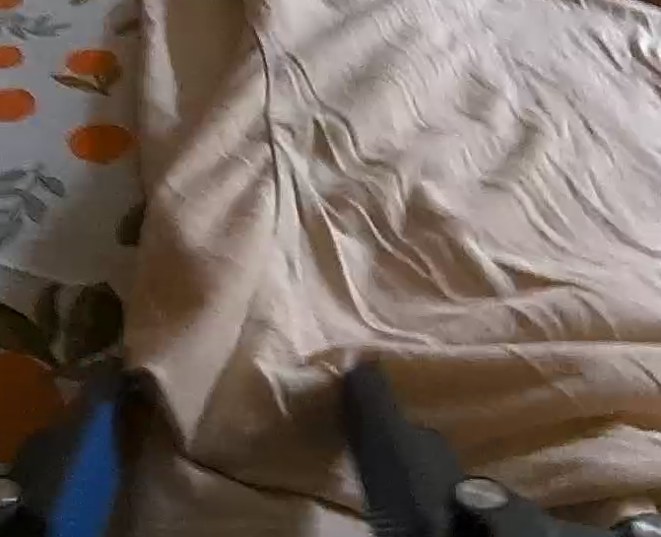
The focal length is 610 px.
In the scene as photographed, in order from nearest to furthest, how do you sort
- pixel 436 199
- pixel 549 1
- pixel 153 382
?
1. pixel 153 382
2. pixel 436 199
3. pixel 549 1

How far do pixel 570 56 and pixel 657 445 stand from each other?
9.31 inches

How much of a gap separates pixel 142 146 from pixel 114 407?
0.326ft

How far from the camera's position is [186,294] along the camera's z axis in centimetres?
12.8

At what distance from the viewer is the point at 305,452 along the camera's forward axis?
0.12 m

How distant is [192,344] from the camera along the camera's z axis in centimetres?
11.9

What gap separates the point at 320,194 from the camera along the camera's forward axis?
16.9 centimetres

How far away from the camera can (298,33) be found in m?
0.23

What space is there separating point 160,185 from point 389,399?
0.08 metres

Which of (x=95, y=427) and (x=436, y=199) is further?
(x=436, y=199)

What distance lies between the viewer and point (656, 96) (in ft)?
0.99

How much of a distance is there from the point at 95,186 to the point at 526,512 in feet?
0.47

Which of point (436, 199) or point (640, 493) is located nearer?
point (640, 493)

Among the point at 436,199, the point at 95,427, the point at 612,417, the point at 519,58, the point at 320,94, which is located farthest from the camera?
the point at 519,58

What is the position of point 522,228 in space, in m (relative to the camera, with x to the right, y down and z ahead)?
(0.060, -0.012, 0.182)

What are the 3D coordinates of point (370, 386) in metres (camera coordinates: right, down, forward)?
(0.008, 0.022, 0.110)

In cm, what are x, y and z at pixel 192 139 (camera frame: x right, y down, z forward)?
(-3.9, -3.7, 16.7)

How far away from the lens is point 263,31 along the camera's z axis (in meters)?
0.22

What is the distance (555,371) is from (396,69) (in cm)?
14.1

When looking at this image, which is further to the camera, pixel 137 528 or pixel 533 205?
pixel 533 205

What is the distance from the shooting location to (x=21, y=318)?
0.427 feet

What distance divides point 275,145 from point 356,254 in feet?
0.14

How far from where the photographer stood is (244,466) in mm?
113
